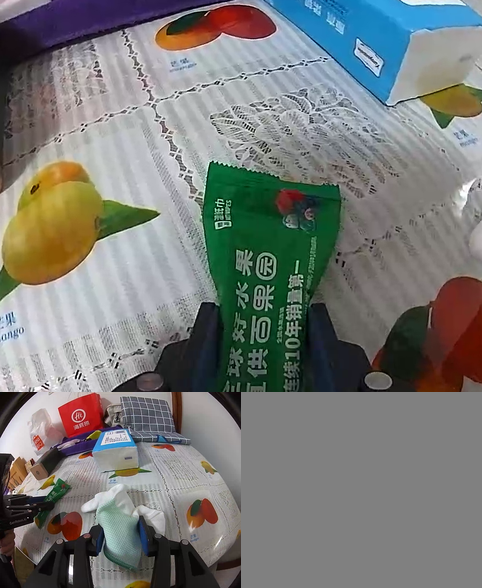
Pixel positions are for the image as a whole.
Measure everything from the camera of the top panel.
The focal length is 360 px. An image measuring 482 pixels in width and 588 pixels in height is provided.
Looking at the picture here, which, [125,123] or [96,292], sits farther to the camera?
[125,123]

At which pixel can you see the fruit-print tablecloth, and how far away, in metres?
(104, 123), 0.180 metres

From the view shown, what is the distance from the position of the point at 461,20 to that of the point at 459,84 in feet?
0.21

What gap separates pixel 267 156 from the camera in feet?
0.55

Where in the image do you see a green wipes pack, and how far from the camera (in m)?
[265,332], 0.111 m

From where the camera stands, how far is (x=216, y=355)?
10.1cm

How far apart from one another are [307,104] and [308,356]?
0.13 m

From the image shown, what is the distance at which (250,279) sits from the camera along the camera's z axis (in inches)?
4.79

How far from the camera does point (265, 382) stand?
0.10 meters

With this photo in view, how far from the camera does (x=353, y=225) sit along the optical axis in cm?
14.6

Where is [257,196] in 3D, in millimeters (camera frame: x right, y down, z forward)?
(7, 0, 139)

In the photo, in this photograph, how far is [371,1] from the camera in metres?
0.16

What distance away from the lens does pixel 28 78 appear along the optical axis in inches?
8.13

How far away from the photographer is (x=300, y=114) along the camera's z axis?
183mm

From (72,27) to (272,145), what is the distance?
0.17m

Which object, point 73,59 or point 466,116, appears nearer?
point 466,116

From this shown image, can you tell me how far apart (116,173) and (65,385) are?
96mm

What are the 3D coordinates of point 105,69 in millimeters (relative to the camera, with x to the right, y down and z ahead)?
(-86, -81, 206)

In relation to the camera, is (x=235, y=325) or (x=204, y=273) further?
(x=204, y=273)
